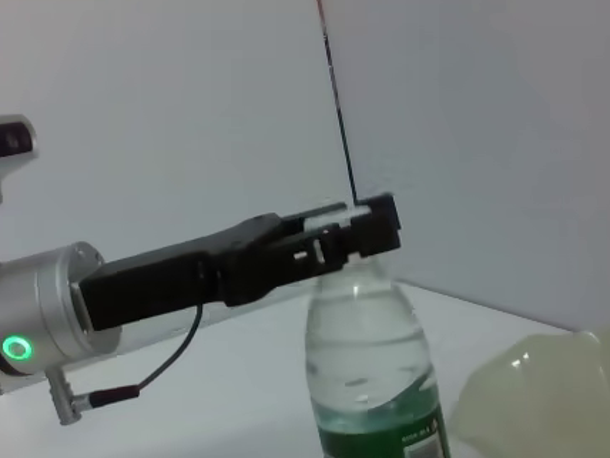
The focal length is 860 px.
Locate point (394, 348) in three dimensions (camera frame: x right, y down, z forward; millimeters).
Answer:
(39, 52, 375)

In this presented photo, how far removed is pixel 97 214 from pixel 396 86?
0.312 metres

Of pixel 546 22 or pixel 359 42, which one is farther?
pixel 359 42

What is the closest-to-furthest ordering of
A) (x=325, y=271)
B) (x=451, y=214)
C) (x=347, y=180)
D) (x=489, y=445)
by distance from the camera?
(x=325, y=271) < (x=489, y=445) < (x=451, y=214) < (x=347, y=180)

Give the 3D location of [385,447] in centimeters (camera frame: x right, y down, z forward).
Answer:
(3.5, 9.5, 37.3)

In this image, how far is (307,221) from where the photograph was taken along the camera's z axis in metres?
0.395

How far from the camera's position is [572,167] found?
0.646 meters

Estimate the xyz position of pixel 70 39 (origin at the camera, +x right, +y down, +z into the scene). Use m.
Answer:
(-0.216, -0.174, 0.803)

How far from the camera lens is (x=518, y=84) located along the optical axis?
0.673 m

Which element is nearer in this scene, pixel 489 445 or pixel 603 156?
pixel 489 445

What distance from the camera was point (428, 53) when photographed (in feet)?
2.503

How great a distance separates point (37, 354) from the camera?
41.1cm

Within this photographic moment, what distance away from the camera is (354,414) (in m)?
0.375

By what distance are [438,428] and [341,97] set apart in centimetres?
58.3

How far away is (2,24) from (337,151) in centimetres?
35.7

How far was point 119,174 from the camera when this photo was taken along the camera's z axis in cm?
83.9

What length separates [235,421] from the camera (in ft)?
2.102

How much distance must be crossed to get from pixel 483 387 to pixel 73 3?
1.742 ft

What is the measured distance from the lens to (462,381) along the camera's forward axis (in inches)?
24.99

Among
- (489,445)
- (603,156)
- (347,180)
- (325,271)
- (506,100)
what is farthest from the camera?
(347,180)

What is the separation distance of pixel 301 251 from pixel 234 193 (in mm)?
523

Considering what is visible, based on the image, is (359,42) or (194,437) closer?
(194,437)

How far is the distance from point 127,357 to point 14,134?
17.60 inches
